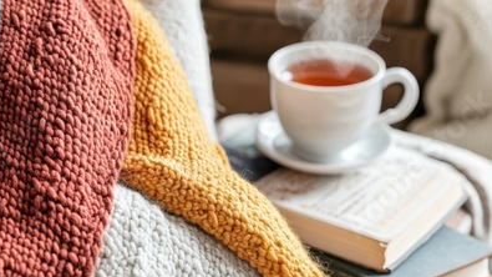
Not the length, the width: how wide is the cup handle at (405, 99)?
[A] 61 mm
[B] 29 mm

[B]

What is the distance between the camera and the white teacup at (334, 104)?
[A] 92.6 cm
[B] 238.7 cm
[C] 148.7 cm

[A]

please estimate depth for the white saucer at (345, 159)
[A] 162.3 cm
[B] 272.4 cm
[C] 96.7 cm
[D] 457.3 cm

[C]

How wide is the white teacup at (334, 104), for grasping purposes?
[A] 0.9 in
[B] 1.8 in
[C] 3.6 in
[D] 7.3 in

[C]

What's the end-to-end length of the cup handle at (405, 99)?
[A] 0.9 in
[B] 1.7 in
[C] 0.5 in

[B]

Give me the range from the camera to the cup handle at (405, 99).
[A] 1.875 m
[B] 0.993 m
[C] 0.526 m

[B]

